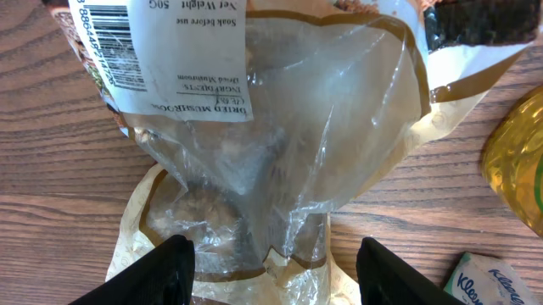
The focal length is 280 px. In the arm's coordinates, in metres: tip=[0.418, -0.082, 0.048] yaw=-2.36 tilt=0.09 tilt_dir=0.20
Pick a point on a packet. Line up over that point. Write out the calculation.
Packet: at (485, 283)
Going straight down, the gripper lands at: (278, 177)
Offset right in the picture ≈ 0.106 m
Offset up in the picture ≈ -0.043 m
Picture right, in the arm's axes = (cos(yaw), sin(yaw)) = (cos(-2.36), sin(-2.36)) = (-0.710, -0.704)
Picture up, in the arm's axes = (-sin(yaw), cos(yaw)) = (0.704, -0.710)
Move = offset right × picture right + offset up × picture up = 0.106 × (-0.710, -0.704) + (-0.043) × (0.704, -0.710) = (-0.106, -0.044) m
Target = tip + move = (0.418, -0.082) + (-0.106, -0.044) = (0.312, -0.126) m
Length of the move = √((-0.106)² + (-0.044)²) = 0.115 m
Already lined up (within 0.02 m)? 0.115 ≥ 0.02, so no
